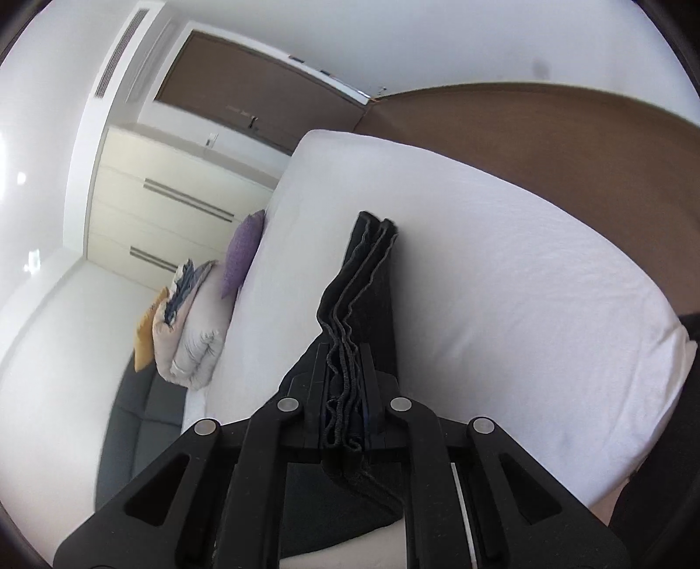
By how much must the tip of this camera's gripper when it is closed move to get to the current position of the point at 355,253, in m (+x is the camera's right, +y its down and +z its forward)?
(0.007, -0.057, 0.048)

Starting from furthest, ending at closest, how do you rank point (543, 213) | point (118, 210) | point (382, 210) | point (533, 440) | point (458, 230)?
1. point (118, 210)
2. point (382, 210)
3. point (458, 230)
4. point (543, 213)
5. point (533, 440)

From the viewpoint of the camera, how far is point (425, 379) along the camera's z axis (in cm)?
13.9

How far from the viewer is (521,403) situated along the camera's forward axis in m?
0.087

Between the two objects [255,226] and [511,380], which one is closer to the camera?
[511,380]

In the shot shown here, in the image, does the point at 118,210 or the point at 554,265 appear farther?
the point at 118,210

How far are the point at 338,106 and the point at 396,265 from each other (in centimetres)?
308.6

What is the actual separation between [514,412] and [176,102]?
3.416 m

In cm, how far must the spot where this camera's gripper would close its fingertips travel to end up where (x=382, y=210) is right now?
16.1

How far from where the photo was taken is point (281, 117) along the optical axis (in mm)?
2483

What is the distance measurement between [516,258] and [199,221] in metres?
2.690

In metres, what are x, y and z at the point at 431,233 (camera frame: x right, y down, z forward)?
(0.061, -0.036, 0.175)

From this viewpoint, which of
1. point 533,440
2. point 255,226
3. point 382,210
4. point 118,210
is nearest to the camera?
point 533,440

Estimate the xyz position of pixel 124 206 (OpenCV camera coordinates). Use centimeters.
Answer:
(-216.3, -78.6, 195.5)

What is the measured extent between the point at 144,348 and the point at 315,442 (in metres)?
1.283

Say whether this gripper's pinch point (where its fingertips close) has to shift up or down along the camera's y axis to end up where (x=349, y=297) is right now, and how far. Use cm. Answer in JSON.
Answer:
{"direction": "up", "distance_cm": 3.0}

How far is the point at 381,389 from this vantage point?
9.0cm

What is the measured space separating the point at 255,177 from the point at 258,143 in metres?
0.604

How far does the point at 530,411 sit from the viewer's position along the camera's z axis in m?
0.082

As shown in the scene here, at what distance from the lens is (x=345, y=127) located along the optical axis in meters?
2.697

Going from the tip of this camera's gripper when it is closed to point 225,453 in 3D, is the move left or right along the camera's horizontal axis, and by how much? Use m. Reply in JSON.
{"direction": "left", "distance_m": 0.035}

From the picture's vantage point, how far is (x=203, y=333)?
91.7cm

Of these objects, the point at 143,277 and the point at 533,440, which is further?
the point at 143,277

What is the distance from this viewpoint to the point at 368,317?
15.0 centimetres

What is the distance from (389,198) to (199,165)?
244.0 cm

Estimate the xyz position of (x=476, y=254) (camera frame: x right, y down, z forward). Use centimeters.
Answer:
(7.4, -1.7, 13.6)

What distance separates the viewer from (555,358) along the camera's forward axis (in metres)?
0.081
